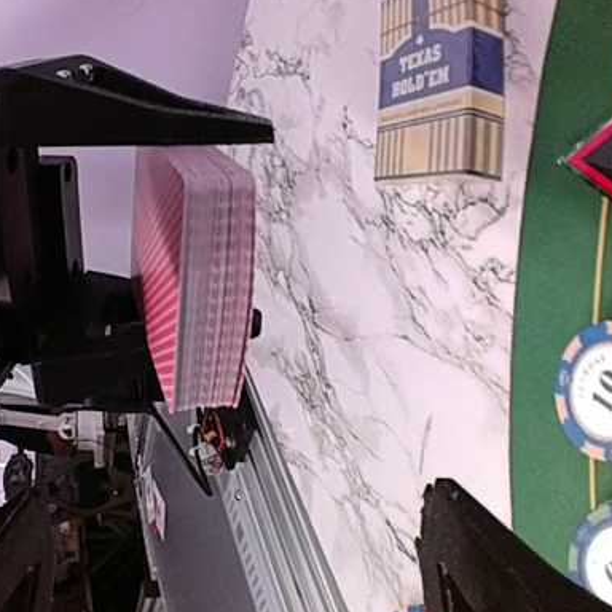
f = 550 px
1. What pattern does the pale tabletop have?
Grey marble-like veins
2. gripper axis vs the point near (x=200, y=281): inside 0.6 inches? Write 1 for yes and 0 for no.
0
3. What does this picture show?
A black robotic gripper holds a stack of red-backed cards beside a marble-patterned table with a card box, a green playing surface and poker chips.
4. How far to the left or right of where the gripper is pointing is the striped card box near (x=440, y=72)? A rough figure will do. Reply in plain English.
Lining my fingers up with the striped card box near (x=440, y=72) takes a sideways move of 3 inches to the right.
5. Along the line the hand is pointing, how far ahead of the fingertips does the striped card box near (x=440, y=72) lie? A rough figure will do. Reply in plain English.
The gripper's remaining advance to be level with the striped card box near (x=440, y=72) is 6 inches.
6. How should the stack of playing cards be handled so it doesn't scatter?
Grip it firmly by opposite sides, keeping the cards squared together without bending them.
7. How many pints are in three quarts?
Six pints
